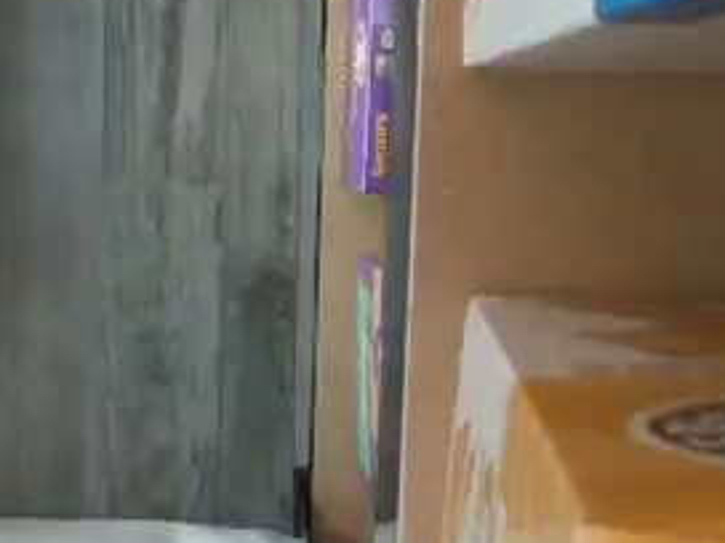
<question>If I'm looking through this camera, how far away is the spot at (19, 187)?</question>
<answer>41.3 in</answer>
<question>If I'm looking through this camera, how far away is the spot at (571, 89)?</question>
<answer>12.7 in</answer>
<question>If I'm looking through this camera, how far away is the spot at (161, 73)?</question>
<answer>41.4 in</answer>
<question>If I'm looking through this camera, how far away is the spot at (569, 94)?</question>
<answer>12.7 in</answer>
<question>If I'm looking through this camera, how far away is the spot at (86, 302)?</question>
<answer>41.7 in</answer>
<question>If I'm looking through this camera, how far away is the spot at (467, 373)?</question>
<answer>11.9 in</answer>
